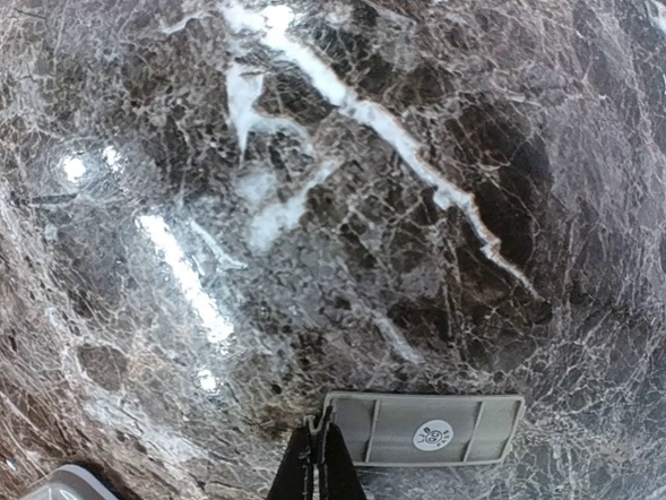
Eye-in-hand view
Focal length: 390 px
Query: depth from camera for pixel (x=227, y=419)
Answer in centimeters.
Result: Approx. 9.7 centimeters.
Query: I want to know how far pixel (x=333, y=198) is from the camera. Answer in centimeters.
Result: Approx. 8.6 centimeters.
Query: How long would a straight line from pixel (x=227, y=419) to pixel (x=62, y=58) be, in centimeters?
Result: Approx. 10.9 centimeters.
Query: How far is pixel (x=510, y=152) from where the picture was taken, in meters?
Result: Approx. 0.084 meters.
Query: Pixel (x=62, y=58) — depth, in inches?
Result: Approx. 3.1 inches.
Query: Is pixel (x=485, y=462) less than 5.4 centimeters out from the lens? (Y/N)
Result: N.
